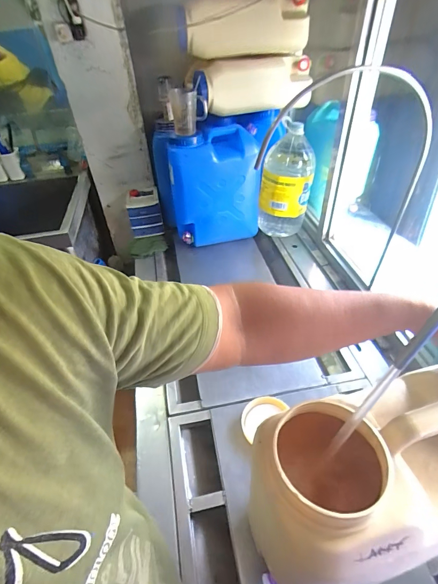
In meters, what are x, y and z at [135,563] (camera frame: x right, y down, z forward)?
(-0.075, 0.246, 0.289)

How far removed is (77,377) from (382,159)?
4.638 feet

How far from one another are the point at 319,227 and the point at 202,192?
19.34 inches

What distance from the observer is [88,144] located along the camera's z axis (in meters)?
1.213

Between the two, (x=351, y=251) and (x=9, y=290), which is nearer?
(x=9, y=290)

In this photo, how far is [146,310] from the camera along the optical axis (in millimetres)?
257

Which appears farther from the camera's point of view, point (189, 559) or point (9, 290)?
point (189, 559)

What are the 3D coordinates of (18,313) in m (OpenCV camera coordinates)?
(-0.114, 0.012, 0.180)

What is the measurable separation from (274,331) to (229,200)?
915 mm

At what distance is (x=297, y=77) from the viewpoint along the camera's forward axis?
118.1cm

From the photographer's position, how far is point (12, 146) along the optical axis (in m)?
1.292

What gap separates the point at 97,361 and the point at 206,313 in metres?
0.114

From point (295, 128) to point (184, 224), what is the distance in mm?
522

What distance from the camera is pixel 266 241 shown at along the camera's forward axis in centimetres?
134.2

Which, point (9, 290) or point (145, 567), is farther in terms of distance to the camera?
point (145, 567)

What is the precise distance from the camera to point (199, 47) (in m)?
1.026

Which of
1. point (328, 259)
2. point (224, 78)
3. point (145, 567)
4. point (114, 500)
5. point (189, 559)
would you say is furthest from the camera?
point (328, 259)

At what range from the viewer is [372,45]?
89.0 cm

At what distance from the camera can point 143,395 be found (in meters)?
0.814

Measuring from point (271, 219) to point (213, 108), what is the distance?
19.22 inches

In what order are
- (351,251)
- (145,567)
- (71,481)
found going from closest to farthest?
(71,481), (145,567), (351,251)

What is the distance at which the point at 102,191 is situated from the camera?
4.444 ft

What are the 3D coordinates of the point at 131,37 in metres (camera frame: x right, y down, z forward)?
(-0.282, -0.823, 1.036)
